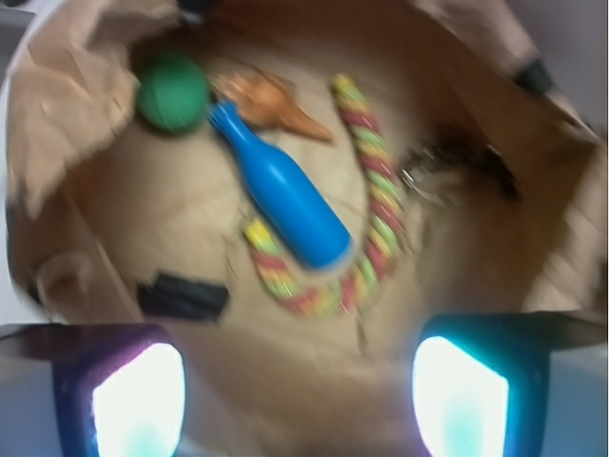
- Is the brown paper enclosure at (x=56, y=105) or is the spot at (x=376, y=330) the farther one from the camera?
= spot at (x=376, y=330)
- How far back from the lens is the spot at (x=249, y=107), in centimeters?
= 17.8
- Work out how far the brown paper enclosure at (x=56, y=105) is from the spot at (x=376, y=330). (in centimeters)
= 21.4
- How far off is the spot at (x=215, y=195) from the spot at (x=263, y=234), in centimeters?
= 4.0
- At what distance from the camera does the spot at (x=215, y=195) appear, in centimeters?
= 19.6
